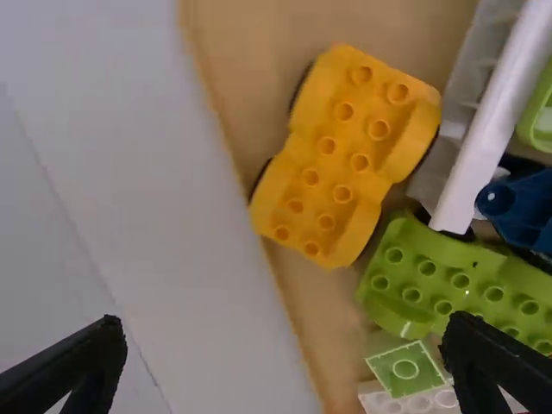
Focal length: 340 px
<question>Along the gripper's forward direction, how far do the fingertips have left to the green block at (x=456, y=289)? Report lengths in metres.</question>
<answer>Roughly 0.052 metres</answer>
<question>How far left/right must the TCP travel to sit in line with the green block at (x=456, y=289)? Report lengths in metres.</question>
<answer>Right: 0.079 metres</answer>
